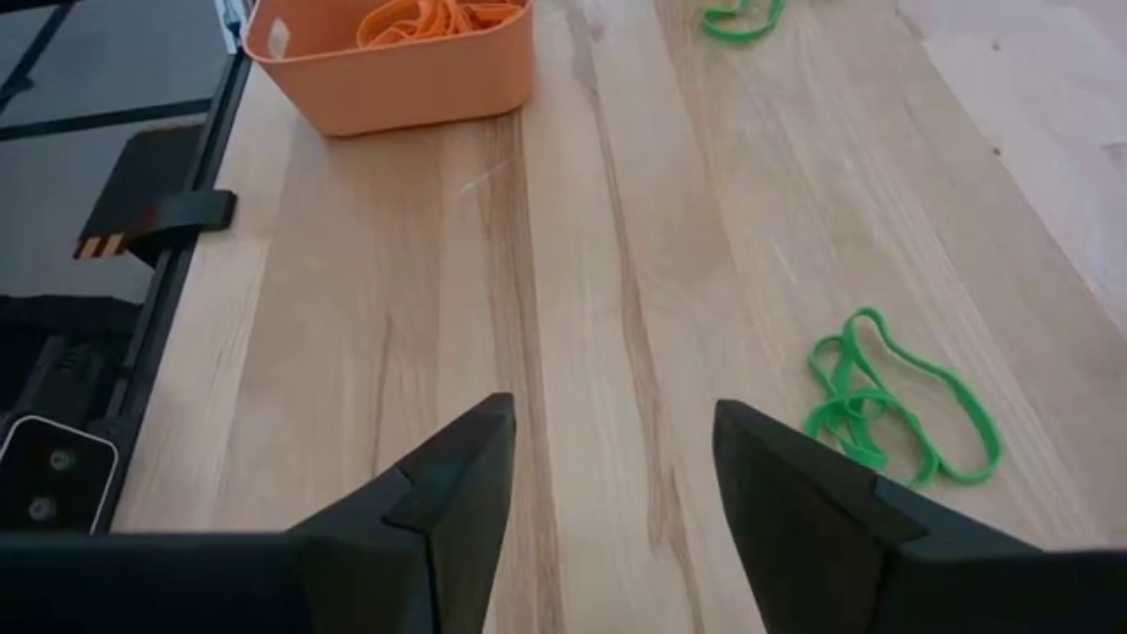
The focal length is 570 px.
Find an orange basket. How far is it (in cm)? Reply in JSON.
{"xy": [416, 81], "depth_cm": 30.0}
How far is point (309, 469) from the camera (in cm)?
23.6
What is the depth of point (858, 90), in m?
0.313
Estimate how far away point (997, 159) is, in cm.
27.8
